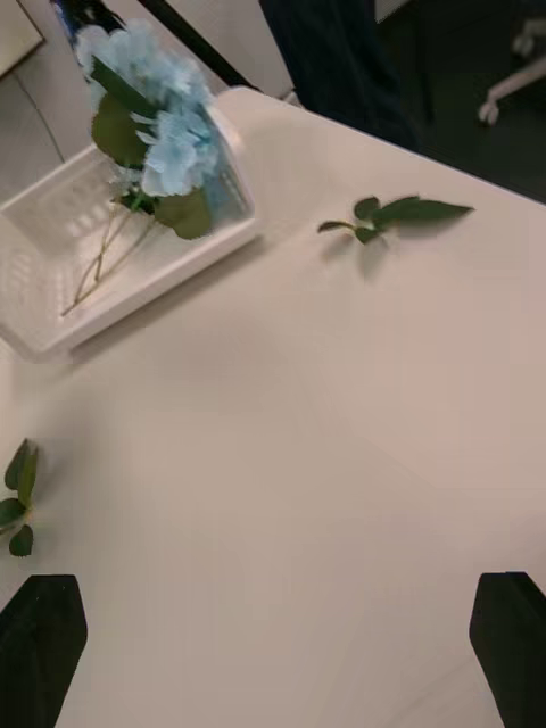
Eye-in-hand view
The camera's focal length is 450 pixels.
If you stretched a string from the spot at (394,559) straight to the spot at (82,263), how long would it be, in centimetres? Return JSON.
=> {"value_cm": 60.6}
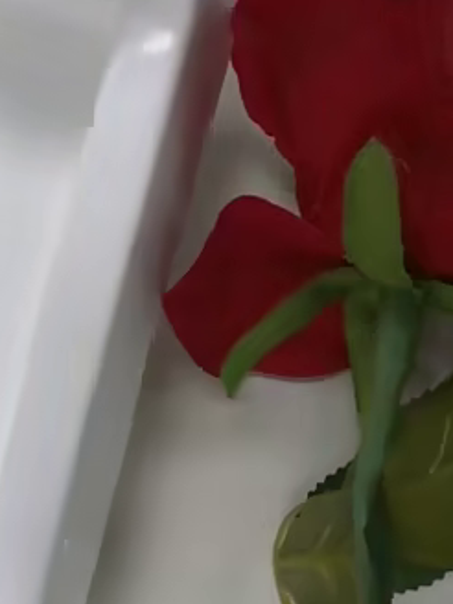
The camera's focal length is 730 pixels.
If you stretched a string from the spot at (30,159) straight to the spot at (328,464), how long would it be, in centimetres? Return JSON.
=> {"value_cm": 9.1}
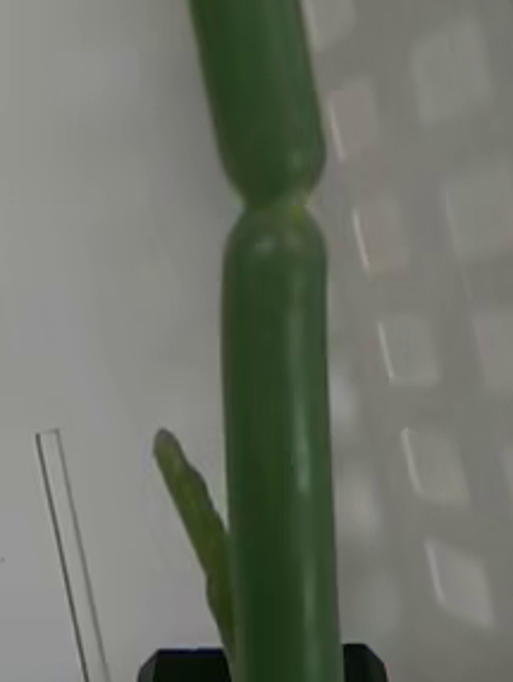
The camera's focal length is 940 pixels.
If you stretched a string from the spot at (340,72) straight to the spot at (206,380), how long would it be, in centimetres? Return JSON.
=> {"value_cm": 7.3}
